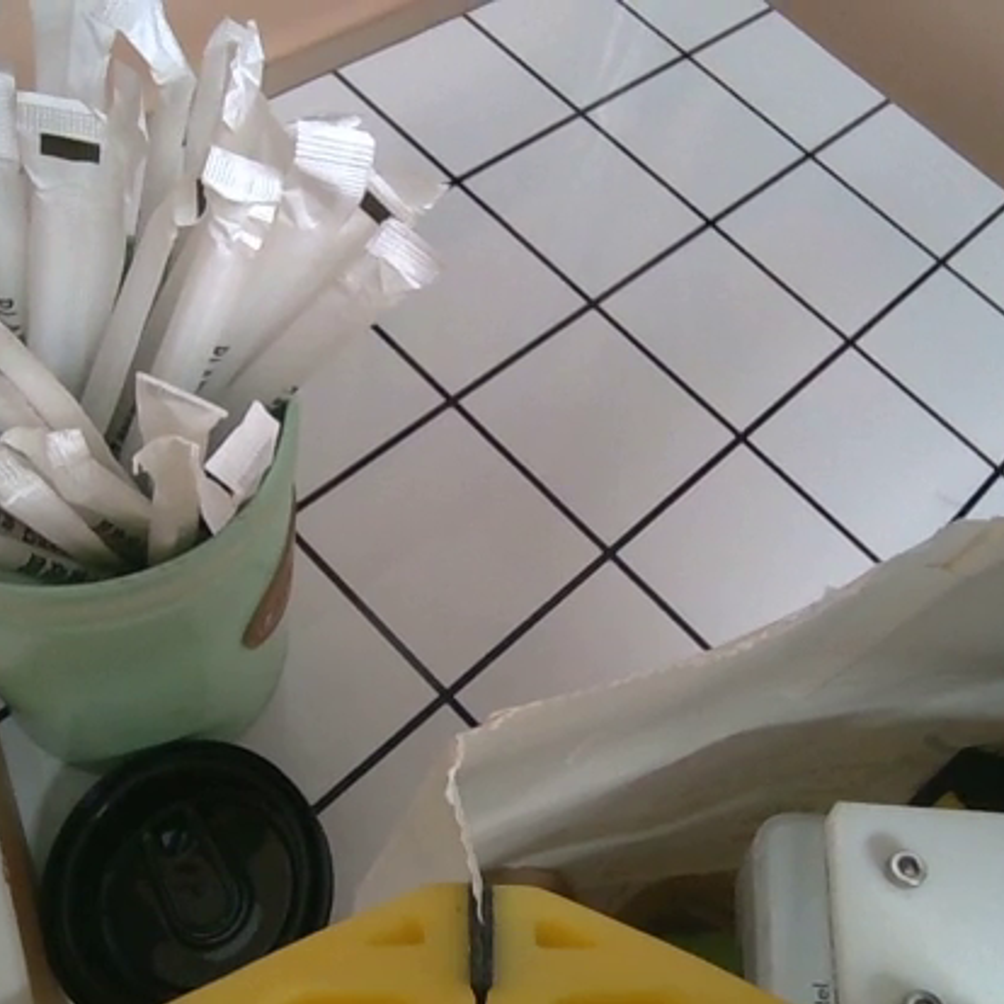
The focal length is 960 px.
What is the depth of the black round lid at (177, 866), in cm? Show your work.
Physical size ≈ 8.8 cm
Edge pixels: (43, 932), (307, 804)
Apparent size = sqrt((307 - 43)^2 + (932 - 804)^2) = 293 px
Depth = focal length * physical size / apparent size = 960 * 8.8 / 293 = 28.8 cm
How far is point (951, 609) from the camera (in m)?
0.153
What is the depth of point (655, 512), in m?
0.433
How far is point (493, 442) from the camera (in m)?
0.433
